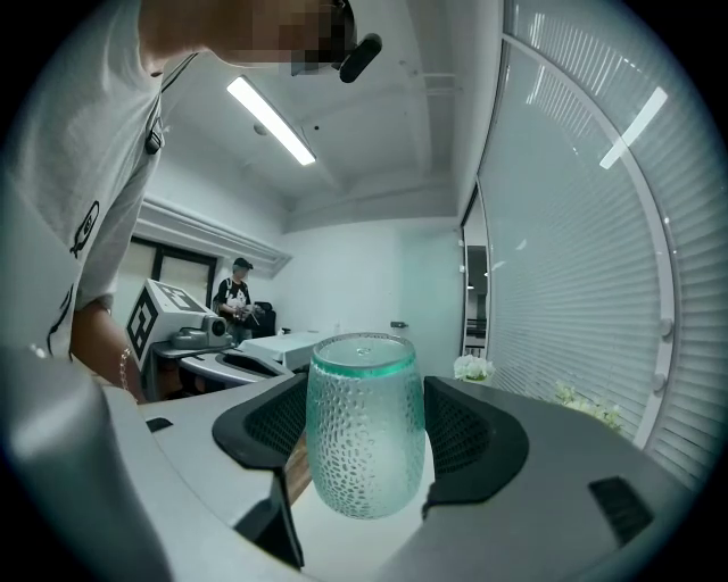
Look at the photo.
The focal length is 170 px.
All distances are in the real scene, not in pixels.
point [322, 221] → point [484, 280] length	9.3 feet.
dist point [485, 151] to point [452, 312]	5.7 feet.
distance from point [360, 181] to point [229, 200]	7.3 feet.
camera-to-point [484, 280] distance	7.2 feet.
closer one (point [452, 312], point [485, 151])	Point [485, 151].
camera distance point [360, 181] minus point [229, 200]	2.3 feet.
